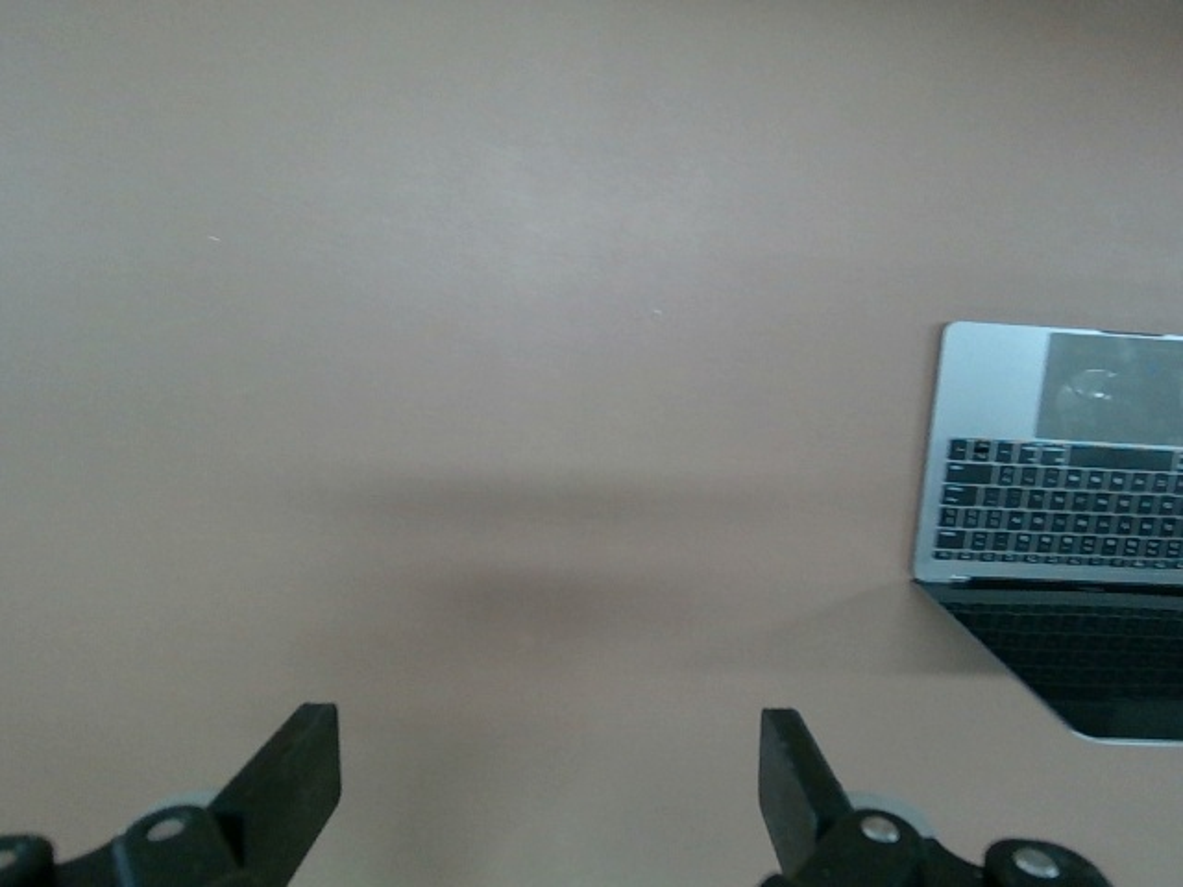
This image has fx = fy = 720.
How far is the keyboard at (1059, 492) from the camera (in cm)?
60.4
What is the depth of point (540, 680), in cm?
58.4
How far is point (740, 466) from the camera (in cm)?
56.4
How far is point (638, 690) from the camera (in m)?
0.590
